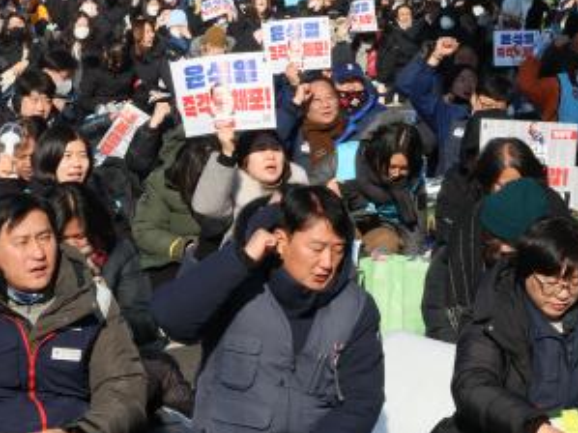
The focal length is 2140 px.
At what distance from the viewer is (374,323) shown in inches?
271

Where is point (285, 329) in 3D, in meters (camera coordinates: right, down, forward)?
(-0.01, 0.36, 6.80)

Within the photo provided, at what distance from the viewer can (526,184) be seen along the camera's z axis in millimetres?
8395

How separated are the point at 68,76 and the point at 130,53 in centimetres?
367

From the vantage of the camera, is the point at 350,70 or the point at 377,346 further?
the point at 350,70

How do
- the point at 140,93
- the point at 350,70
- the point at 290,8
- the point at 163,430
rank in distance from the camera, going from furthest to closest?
the point at 290,8, the point at 140,93, the point at 350,70, the point at 163,430

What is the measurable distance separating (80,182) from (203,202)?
727 mm

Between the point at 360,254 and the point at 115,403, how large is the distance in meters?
3.37

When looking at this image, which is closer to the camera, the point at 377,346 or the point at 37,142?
the point at 377,346

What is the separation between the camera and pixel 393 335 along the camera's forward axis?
8.48m

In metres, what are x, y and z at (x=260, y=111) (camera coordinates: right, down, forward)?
(-0.14, -0.50, 10.19)

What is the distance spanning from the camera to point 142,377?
7078mm

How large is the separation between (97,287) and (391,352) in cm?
162

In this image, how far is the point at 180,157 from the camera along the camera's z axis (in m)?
10.3

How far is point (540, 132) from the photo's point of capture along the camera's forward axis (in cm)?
1168

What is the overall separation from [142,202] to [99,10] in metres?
15.1

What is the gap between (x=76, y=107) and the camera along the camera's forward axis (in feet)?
51.7

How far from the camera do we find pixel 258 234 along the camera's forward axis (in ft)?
21.4

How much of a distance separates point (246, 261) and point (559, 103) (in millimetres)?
9548

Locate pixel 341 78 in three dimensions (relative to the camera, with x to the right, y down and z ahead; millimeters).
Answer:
(333, -881, 13642)

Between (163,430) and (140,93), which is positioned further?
(140,93)

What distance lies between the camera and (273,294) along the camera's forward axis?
22.3ft

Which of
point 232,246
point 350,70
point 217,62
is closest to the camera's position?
point 232,246
